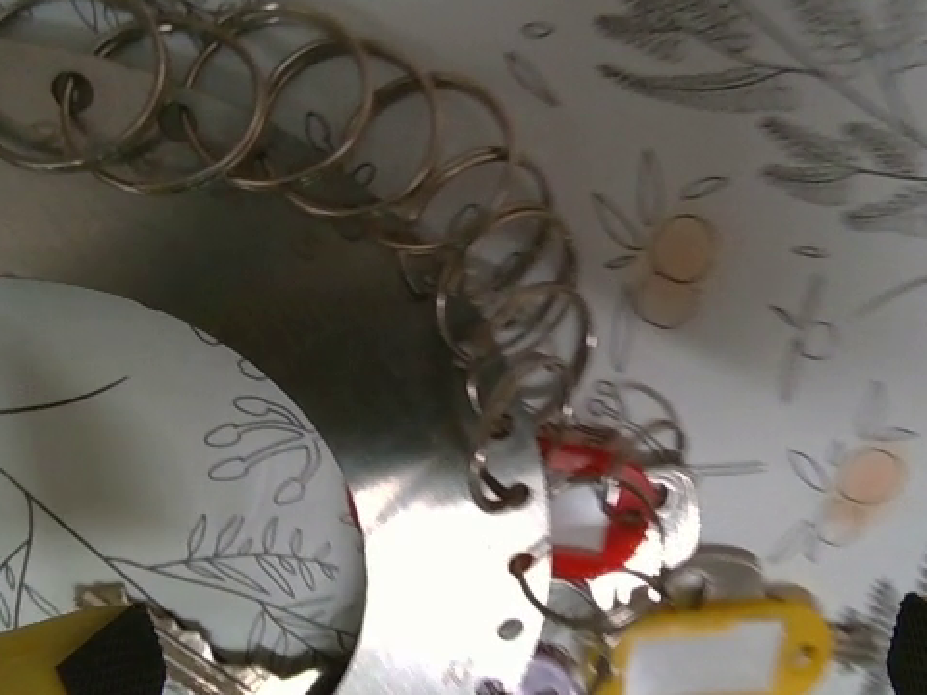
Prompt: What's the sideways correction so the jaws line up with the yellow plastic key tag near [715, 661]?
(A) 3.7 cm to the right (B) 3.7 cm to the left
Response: (A)

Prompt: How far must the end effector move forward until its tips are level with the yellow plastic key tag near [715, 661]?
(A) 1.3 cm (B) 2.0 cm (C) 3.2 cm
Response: (C)

